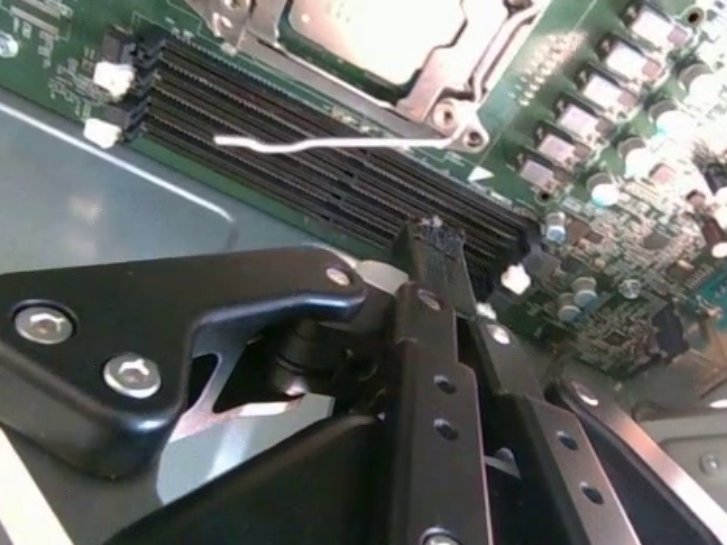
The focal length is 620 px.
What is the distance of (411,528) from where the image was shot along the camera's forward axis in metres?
0.064

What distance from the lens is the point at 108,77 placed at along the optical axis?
0.603 ft

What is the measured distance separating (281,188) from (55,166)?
7.4 cm

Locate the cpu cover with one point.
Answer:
[485,56]

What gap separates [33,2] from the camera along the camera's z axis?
192 millimetres

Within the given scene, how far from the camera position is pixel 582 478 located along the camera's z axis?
0.273 ft

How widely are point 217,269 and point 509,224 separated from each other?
0.136 metres

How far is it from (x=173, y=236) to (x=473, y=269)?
105mm

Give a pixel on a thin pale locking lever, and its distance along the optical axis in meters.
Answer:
(300, 144), 0.206 meters

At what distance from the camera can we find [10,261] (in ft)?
0.561

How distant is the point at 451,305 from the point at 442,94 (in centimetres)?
8.5

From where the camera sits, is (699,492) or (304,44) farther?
(304,44)

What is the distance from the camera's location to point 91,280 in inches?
3.31

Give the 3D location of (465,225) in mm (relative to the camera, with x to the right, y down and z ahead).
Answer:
(36, -16, 215)

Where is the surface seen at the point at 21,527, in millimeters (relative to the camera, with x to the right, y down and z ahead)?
(-38, 28, 68)

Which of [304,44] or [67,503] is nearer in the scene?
[67,503]

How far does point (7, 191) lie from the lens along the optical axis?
187mm

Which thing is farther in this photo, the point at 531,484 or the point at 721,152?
the point at 721,152

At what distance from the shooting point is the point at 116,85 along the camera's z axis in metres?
0.185
